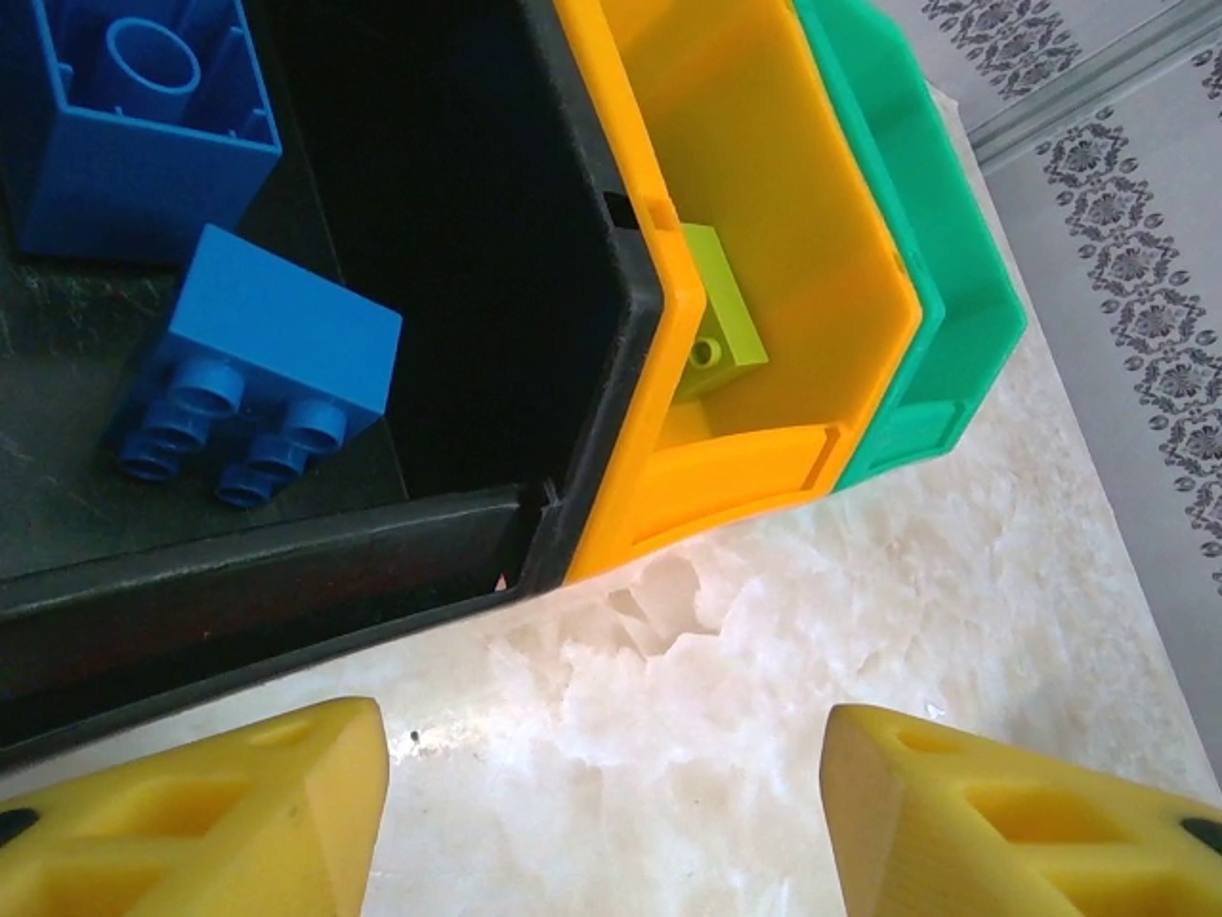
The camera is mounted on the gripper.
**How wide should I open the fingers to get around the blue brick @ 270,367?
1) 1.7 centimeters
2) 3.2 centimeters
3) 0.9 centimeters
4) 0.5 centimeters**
2)

